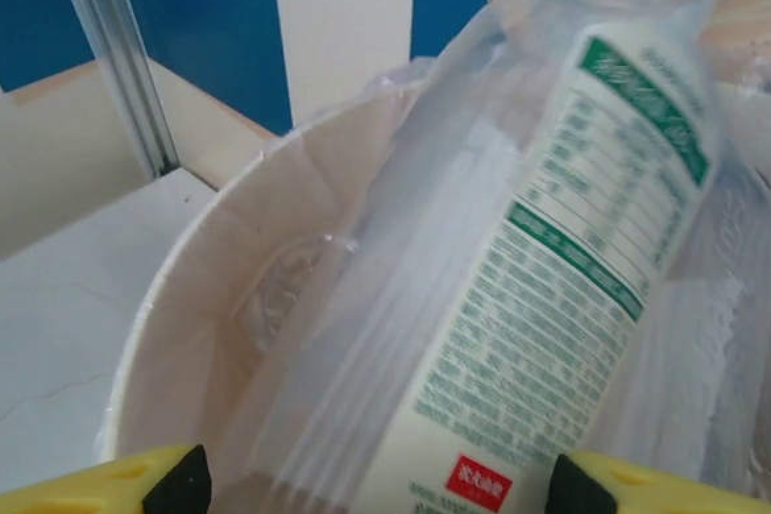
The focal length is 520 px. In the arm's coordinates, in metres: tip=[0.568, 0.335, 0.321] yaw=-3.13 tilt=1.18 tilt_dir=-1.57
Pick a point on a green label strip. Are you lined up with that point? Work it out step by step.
Green label strip: at (523, 218)
Going straight down, the gripper lands at: (380, 472)
Gap right in the picture ≈ 0.030 m
Gap up in the picture ≈ 0.046 m
Picture right, in the arm's axes = (cos(yaw), sin(yaw)) = (cos(-3.13), sin(-3.13)) = (-1.000, -0.012)
Picture up, in the arm's axes = (-sin(yaw), cos(yaw)) = (0.012, -1.000)
Move = gap right × picture right + gap up × picture up = 0.030 × (-1.000, -0.012) + 0.046 × (0.012, -1.000) = (-0.029, -0.046) m
New position = tip + move = (0.568, 0.335) + (-0.029, -0.046) = (0.539, 0.289) m
Distance to move = √((-0.029)² + (-0.046)²) = 0.054 m
Lined up (within 0.02 m)? 0.054 ≥ 0.02, so no
